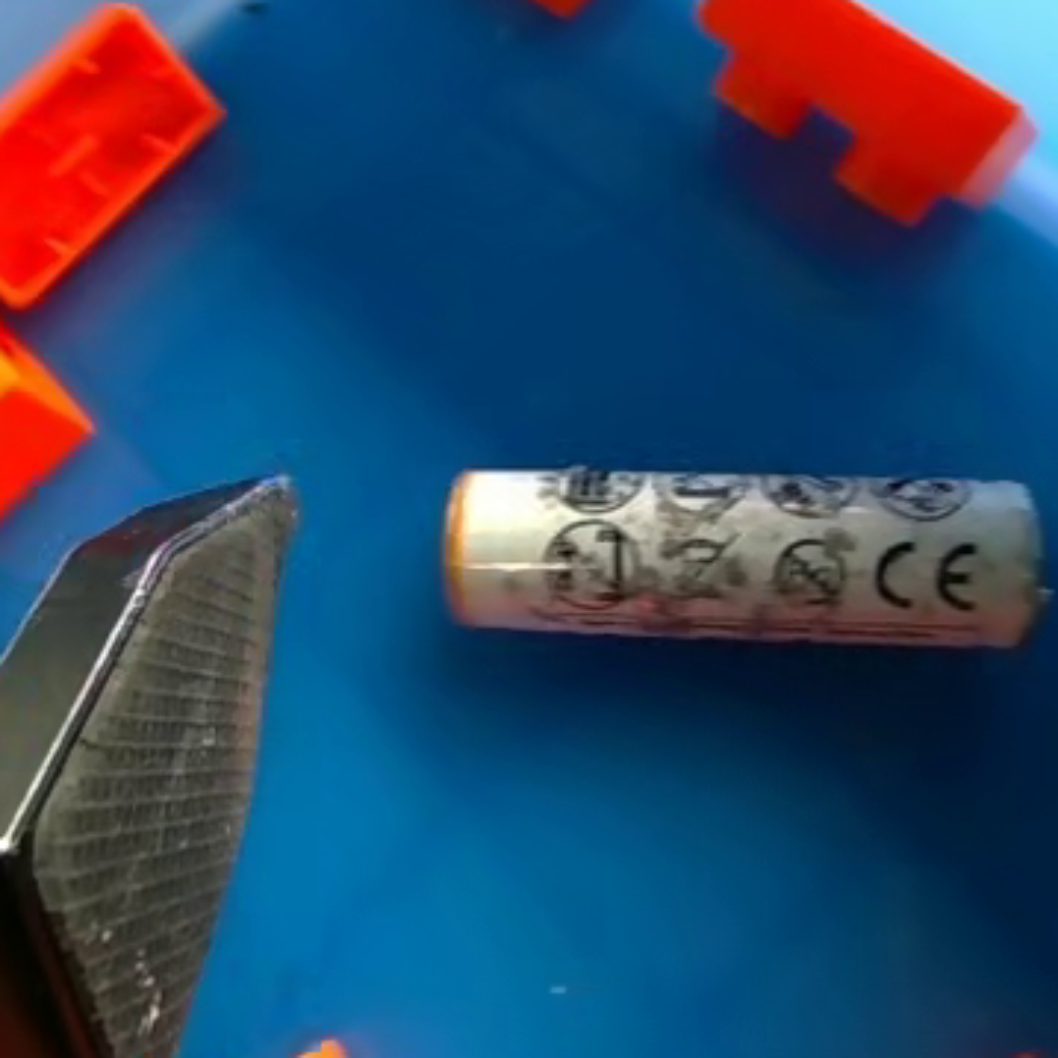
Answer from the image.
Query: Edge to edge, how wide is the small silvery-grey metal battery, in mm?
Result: 15 millimeters.
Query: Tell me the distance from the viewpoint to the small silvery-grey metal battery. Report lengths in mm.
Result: 105 millimeters.
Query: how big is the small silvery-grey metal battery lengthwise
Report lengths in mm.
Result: 53 millimeters.
